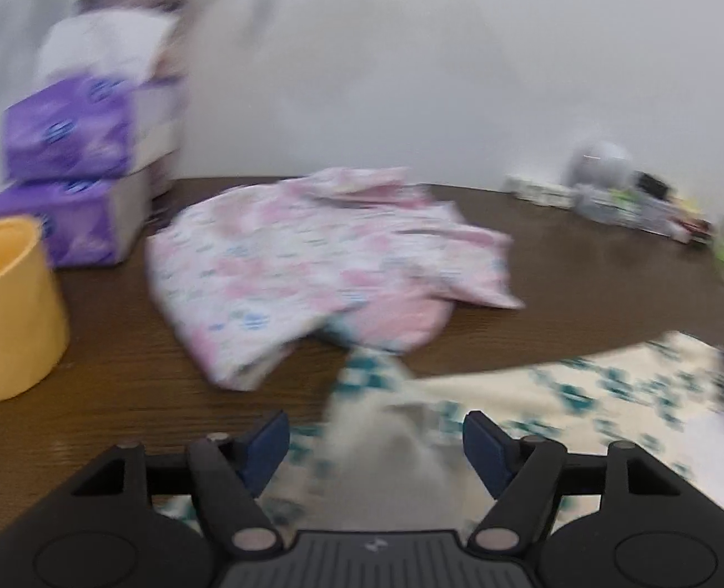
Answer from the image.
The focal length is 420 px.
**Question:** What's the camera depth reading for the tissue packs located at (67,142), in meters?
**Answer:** 0.237

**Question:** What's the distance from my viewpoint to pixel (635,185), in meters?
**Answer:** 0.642

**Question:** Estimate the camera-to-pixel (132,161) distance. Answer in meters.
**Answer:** 0.261

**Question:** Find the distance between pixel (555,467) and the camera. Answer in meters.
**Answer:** 0.083

